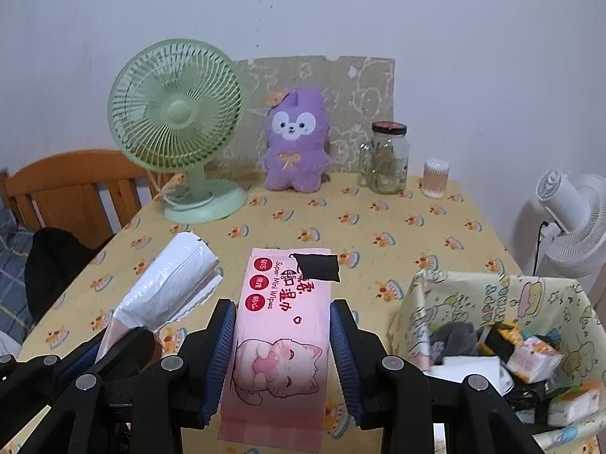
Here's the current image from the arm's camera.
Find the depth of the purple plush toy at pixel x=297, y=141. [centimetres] Close to 56.4 centimetres.
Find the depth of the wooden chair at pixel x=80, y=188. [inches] Close to 31.0 inches.
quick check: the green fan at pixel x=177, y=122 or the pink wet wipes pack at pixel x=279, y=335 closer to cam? That's the pink wet wipes pack.
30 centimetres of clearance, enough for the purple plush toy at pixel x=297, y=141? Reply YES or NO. YES
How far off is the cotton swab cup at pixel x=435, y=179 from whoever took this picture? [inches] It's roughly 21.2 inches from the lens.
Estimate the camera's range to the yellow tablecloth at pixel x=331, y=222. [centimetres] The yellow tablecloth at pixel x=331, y=222 sits about 49.6 centimetres away.
